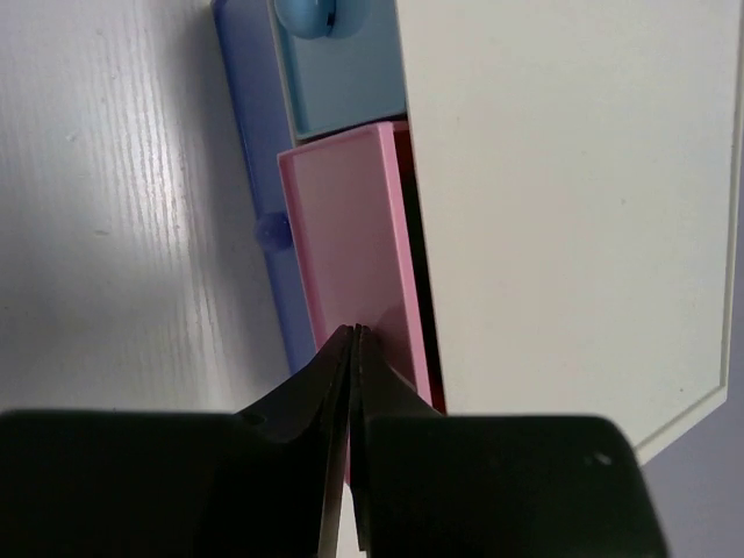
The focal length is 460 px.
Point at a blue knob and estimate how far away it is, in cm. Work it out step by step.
Location: (314, 23)
Edges: (279, 19), (334, 19)
Span in pixels = 334 - 279 = 55 px
Physical span ≈ 1.7 cm
Distance from the camera = focal length * physical span / span in pixels = 460 * 1.7 / 55 = 14.2 cm
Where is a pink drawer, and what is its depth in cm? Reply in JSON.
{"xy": [340, 179], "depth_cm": 13.2}
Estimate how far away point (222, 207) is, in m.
0.244
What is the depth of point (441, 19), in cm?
10.8
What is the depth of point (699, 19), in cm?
16.1
